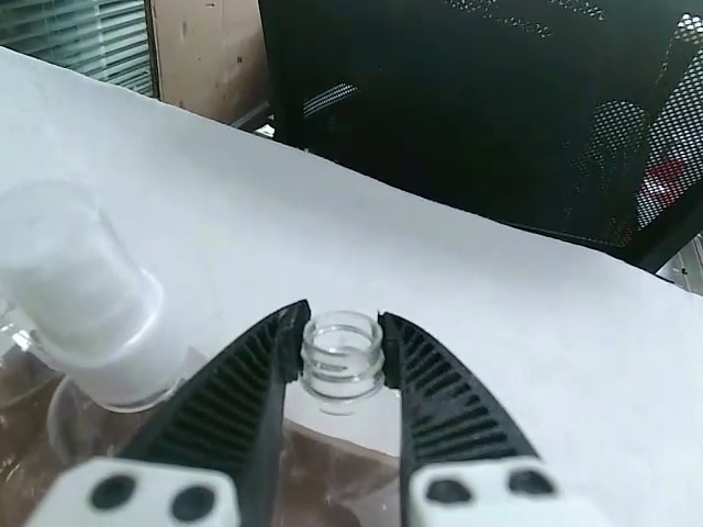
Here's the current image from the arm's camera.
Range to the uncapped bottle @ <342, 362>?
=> ~12.8 cm
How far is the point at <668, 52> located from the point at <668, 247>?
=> ~19.8 cm
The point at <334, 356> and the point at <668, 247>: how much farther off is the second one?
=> ~36.4 cm
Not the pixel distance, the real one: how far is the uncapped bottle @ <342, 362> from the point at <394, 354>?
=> ~1.4 cm
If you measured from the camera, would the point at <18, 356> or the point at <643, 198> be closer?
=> The point at <18, 356>
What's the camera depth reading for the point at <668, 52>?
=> ~37.7 cm
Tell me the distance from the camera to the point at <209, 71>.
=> ~159.1 cm
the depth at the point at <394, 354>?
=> ~12.4 cm
